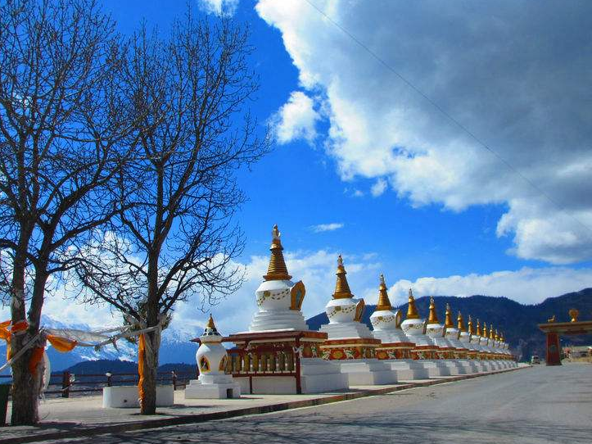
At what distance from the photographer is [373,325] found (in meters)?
38.9

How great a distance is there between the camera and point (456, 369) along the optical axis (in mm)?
49227

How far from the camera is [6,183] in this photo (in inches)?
471

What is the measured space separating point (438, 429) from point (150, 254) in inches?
342

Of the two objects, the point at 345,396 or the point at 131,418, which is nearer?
the point at 131,418

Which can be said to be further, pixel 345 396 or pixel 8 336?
pixel 345 396

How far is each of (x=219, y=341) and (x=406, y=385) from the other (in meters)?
10.9

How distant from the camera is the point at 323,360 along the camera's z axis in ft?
83.9

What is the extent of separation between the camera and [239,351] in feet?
79.8

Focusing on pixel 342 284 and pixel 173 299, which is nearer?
pixel 173 299

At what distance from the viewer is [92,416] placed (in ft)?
46.4

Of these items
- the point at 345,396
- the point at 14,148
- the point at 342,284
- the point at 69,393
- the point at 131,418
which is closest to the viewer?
the point at 14,148

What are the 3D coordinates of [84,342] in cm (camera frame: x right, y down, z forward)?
(-518, 294, 1379)

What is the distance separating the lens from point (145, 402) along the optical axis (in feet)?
48.1

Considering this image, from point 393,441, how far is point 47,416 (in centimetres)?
949

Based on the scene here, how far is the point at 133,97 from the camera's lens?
49.0 ft

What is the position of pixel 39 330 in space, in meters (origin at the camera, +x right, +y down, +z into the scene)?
(-5.75, 2.44, 12.61)

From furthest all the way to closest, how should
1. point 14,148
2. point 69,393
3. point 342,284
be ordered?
point 342,284
point 69,393
point 14,148

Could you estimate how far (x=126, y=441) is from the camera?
1020 centimetres

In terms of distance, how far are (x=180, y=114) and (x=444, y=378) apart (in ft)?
99.4

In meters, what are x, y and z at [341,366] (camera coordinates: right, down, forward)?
(2.52, 7.93, 30.92)

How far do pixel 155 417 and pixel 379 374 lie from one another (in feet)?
60.9

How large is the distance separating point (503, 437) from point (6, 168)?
11.3m
